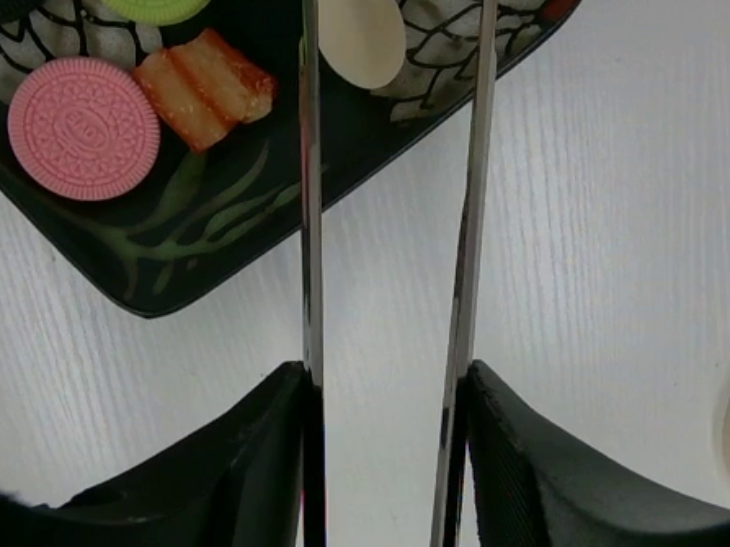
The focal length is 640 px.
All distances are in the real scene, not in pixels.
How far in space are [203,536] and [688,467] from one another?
283 millimetres

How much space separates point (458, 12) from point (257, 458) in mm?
170

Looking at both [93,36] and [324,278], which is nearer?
[93,36]

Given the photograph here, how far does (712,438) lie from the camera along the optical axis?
0.936ft

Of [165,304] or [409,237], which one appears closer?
[165,304]

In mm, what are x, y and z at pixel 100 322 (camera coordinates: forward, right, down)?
(241, -99, 18)

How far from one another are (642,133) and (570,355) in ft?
0.31

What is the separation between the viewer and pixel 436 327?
25.6 centimetres

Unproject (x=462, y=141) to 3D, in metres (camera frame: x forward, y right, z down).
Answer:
(0.238, 0.036, -0.049)

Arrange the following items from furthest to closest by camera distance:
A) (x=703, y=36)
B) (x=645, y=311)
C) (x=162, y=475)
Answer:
(x=645, y=311), (x=703, y=36), (x=162, y=475)

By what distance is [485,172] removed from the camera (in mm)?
239

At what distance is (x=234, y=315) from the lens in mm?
246

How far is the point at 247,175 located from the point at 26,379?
4.66 inches

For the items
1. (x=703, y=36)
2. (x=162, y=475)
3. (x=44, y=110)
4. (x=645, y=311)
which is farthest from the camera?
(x=645, y=311)

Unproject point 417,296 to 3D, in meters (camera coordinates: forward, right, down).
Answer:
(0.252, 0.021, 0.009)

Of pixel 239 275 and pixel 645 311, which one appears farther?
pixel 645 311

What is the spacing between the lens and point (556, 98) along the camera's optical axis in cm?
23.8

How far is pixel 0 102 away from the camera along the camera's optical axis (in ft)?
0.66

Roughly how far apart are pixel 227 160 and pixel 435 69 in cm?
7.6

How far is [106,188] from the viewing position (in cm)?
20.6

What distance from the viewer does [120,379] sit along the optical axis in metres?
0.25

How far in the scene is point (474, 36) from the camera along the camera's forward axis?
21.0 cm

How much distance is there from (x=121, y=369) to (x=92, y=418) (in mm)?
24
